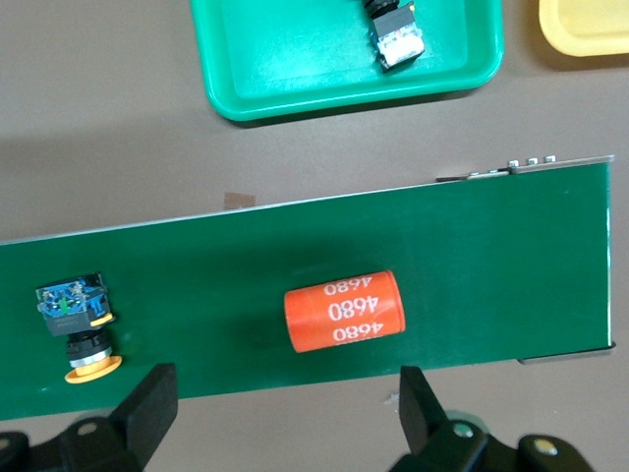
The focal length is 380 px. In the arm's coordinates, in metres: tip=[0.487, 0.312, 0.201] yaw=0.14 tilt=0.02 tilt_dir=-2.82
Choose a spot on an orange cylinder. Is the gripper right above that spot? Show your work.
Orange cylinder: at (344, 311)
Spot straight below the gripper: (302, 314)
Offset right in the picture ~ 0.027 m
Offset up in the picture ~ 0.002 m
Picture right, in the arm's axes = (cos(yaw), sin(yaw)) = (cos(0.14), sin(0.14)) = (0.990, 0.140)
Picture up, in the arm's axes = (-sin(yaw), cos(yaw)) = (-0.140, 0.990)
Move = offset right * picture right + offset up * picture up = 0.027 * (0.990, 0.140) + 0.002 * (-0.140, 0.990) = (0.026, 0.006) m
Target = tip + move = (0.487, 0.312) + (0.026, 0.006) = (0.513, 0.318) m
Distance to move = sqrt(0.026**2 + 0.006**2) = 0.027 m
Lined up (within 0.02 m)? 0.027 >= 0.02, so no
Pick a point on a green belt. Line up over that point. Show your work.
Green belt: at (491, 265)
Spot straight below the gripper: (302, 314)
Offset right in the picture ~ 0.145 m
Offset up in the picture ~ 0.019 m
Picture right, in the arm's axes = (cos(yaw), sin(yaw)) = (cos(0.14), sin(0.14)) = (0.990, 0.140)
Picture up, in the arm's axes = (-sin(yaw), cos(yaw)) = (-0.140, 0.990)
Move = offset right * picture right + offset up * picture up = 0.145 * (0.990, 0.140) + 0.019 * (-0.140, 0.990) = (0.141, 0.039) m
Target = tip + move = (0.487, 0.312) + (0.141, 0.039) = (0.628, 0.351) m
Distance to move = sqrt(0.141**2 + 0.039**2) = 0.146 m
Lined up before moving (within 0.02 m)? 0.146 >= 0.02, so no
